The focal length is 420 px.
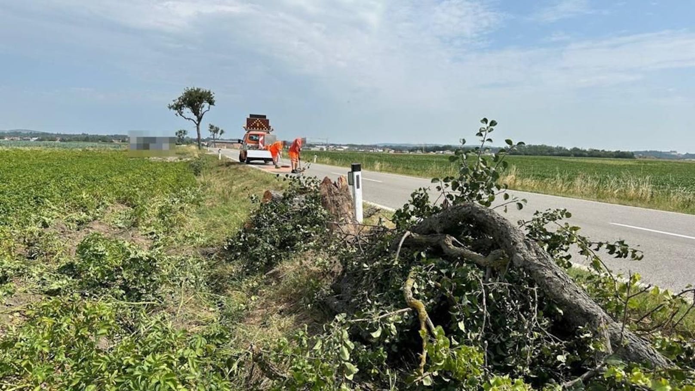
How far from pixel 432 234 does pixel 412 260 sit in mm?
282

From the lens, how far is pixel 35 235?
597 centimetres

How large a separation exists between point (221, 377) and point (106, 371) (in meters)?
0.62

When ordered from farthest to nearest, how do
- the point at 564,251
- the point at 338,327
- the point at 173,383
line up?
the point at 564,251
the point at 338,327
the point at 173,383

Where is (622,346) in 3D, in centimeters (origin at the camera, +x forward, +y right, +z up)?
(222, 145, -80)

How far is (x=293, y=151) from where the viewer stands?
20484 mm

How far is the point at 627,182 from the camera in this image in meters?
14.4

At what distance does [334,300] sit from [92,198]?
8360mm

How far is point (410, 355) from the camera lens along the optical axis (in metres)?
2.73

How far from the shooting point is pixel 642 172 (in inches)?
1526

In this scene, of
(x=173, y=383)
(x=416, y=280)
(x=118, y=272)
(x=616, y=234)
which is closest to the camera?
(x=173, y=383)

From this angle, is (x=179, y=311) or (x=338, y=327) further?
(x=179, y=311)

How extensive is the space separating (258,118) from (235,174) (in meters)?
12.9

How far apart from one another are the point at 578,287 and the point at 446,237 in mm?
909

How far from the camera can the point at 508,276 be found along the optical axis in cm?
270

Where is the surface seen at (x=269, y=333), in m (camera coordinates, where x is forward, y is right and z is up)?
(3.44, -0.64, -1.13)

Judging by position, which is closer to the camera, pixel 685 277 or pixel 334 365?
pixel 334 365

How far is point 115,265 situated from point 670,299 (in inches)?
180

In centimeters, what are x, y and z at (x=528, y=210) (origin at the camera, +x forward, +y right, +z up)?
(1030, 443, -37)

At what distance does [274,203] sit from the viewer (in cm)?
575

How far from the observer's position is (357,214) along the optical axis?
5887mm

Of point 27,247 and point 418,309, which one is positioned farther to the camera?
point 27,247

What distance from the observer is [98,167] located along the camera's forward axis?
62.6 ft
